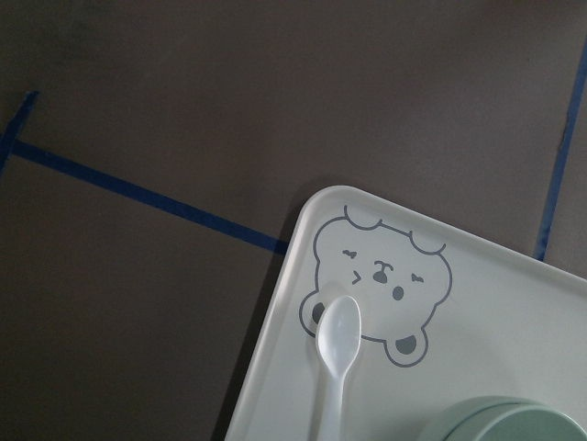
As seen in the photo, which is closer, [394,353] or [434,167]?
[394,353]

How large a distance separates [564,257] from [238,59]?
0.305 meters

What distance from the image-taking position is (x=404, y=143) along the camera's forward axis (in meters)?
0.335

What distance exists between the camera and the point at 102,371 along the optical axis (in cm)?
28.0

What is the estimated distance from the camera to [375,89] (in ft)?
1.100

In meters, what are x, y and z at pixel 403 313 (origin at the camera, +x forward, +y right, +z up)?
(0.318, 0.081, -0.068)

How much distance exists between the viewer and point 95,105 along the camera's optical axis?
0.298 m

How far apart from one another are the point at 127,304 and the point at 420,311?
21.0 cm

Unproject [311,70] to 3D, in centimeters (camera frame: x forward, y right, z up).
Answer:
(32.8, 1.3, 11.7)

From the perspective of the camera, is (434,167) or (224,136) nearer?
(224,136)

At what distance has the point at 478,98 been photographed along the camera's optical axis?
351 mm

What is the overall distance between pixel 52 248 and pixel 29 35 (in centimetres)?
14.9

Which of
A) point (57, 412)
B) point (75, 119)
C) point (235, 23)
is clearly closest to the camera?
point (57, 412)

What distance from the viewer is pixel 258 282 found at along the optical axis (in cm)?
30.2

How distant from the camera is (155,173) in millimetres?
299

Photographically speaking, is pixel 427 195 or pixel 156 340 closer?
pixel 156 340

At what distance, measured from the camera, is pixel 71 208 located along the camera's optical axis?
0.288 metres

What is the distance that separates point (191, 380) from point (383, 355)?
137mm

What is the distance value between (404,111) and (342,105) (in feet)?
0.165

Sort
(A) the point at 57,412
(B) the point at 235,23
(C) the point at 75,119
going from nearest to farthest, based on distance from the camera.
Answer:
(A) the point at 57,412
(C) the point at 75,119
(B) the point at 235,23

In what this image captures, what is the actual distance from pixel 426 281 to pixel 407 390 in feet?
0.266

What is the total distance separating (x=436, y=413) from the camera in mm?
314

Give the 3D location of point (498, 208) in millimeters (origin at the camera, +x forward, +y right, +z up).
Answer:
(344, 165, 12)
